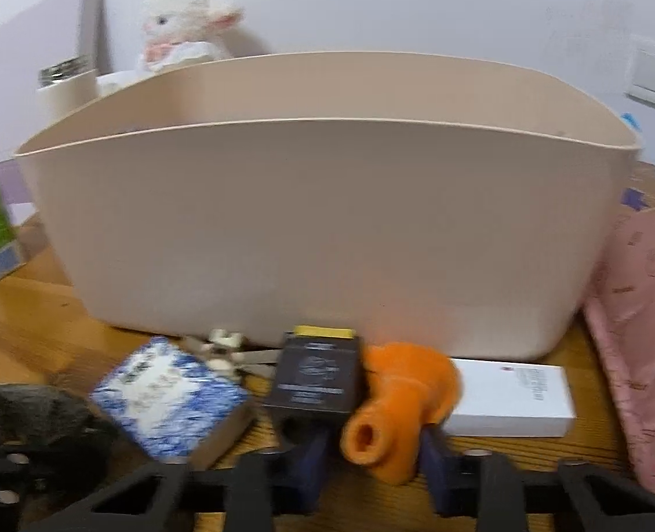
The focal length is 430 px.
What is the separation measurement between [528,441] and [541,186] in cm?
10.6

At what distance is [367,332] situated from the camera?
180 mm

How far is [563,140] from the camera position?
11.6 cm

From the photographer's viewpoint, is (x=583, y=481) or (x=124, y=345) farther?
(x=124, y=345)

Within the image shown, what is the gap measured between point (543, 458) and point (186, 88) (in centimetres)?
34.7

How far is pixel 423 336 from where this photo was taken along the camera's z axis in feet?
0.582

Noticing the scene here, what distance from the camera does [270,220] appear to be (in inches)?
6.02

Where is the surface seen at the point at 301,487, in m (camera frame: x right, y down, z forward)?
(-0.007, 0.049, 0.088)

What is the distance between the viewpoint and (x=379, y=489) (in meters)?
0.147

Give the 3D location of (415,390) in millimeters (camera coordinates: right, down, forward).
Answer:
(31, 44, 148)

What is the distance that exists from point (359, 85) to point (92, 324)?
0.811 feet

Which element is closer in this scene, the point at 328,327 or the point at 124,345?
the point at 328,327

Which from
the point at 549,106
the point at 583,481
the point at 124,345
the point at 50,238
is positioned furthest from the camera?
the point at 549,106

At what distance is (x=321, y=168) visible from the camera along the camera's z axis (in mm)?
136

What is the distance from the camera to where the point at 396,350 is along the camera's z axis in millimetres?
166

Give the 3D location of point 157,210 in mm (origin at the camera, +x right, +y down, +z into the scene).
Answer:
(-67, -23, 160)

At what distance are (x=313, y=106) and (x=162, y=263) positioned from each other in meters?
0.197

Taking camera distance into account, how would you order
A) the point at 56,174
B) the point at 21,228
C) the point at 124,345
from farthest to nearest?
the point at 21,228
the point at 124,345
the point at 56,174

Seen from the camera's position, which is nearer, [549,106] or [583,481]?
[583,481]

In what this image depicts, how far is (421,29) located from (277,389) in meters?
0.502

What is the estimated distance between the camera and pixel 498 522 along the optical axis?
5.9cm

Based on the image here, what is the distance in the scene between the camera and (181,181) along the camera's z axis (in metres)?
0.149

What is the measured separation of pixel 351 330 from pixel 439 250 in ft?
0.175
